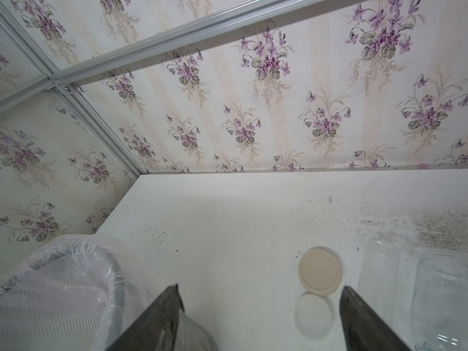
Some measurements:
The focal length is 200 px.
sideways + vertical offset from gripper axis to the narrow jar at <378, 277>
22.0 centimeters right, then 22.9 centimeters down

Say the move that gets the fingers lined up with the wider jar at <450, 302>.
30.6 centimeters right, then 22.1 centimeters down

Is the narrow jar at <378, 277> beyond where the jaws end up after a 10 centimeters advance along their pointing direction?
yes

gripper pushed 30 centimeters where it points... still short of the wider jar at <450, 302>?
no

